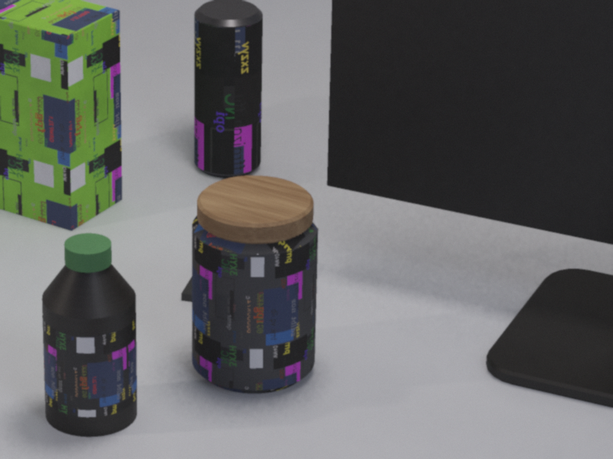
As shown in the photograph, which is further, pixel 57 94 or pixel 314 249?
pixel 57 94

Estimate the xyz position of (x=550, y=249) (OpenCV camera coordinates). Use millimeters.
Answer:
(183, 15, 1841)

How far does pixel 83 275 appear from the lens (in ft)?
5.092

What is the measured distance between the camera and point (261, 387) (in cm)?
163.2

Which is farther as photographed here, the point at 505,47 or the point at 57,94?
the point at 57,94

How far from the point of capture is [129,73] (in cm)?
212.9

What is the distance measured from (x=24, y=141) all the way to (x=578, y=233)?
0.434 meters

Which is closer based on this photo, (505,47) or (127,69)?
(505,47)

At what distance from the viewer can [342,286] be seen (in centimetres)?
178.1

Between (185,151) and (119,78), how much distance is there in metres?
0.147

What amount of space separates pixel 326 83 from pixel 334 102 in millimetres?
400

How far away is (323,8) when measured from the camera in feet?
7.468

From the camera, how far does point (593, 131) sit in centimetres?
164.6

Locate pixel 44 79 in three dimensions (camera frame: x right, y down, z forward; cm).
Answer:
(-19.3, -11.0, 180.9)

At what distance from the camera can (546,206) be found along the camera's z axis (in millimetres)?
1683

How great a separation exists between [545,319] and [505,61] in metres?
0.192

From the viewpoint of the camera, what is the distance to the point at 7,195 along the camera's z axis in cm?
187.3
